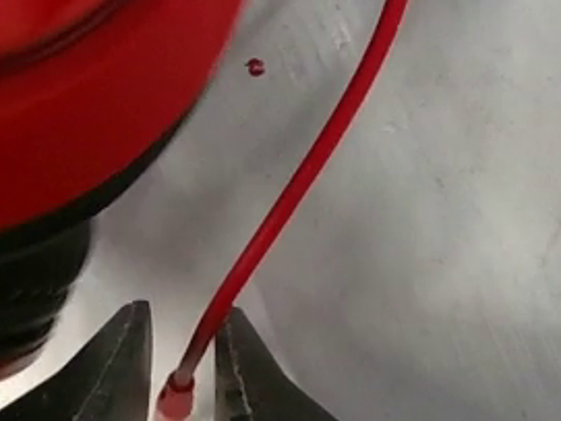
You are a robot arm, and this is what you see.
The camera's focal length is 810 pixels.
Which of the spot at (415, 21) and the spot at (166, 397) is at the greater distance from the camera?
spot at (166, 397)
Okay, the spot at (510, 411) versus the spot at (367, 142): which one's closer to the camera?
spot at (510, 411)
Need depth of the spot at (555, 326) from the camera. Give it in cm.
13.2
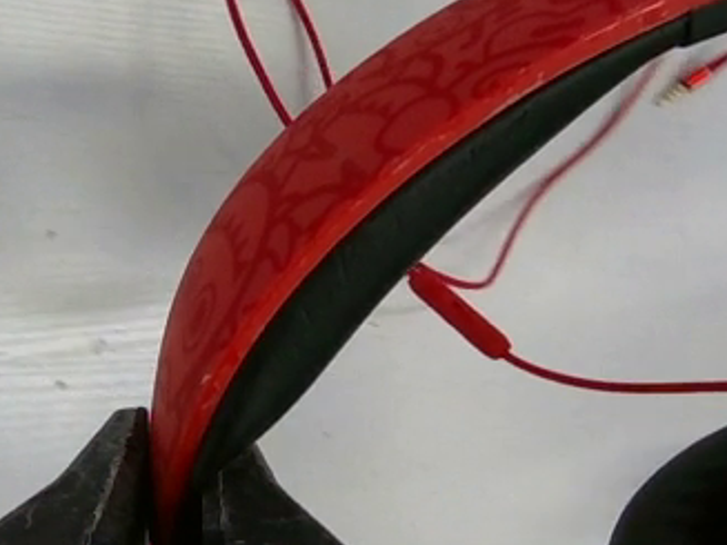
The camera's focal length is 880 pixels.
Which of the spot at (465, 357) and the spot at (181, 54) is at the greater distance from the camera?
spot at (465, 357)
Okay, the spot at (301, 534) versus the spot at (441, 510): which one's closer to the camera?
spot at (301, 534)
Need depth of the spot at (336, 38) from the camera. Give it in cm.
34.6
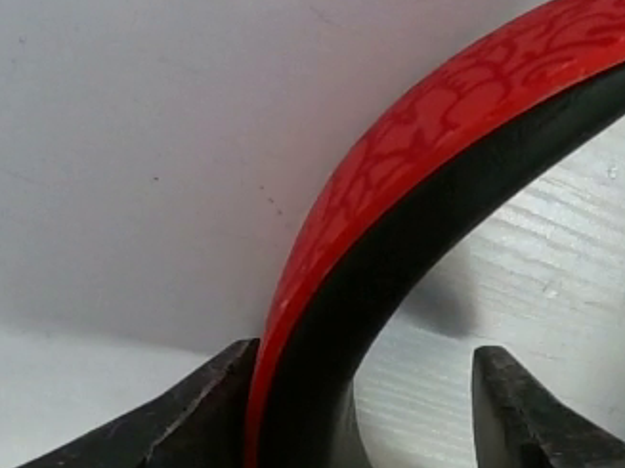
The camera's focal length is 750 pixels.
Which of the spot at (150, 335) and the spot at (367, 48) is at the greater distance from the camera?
spot at (150, 335)
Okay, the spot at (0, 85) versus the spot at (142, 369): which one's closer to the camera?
spot at (0, 85)
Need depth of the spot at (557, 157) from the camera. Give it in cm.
9.8
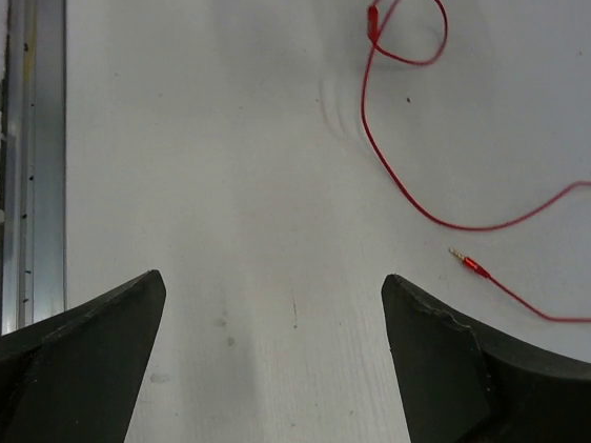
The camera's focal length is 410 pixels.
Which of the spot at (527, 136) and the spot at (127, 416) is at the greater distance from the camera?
spot at (527, 136)
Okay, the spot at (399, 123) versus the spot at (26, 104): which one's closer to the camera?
spot at (26, 104)
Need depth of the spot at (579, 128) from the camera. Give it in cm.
43.4
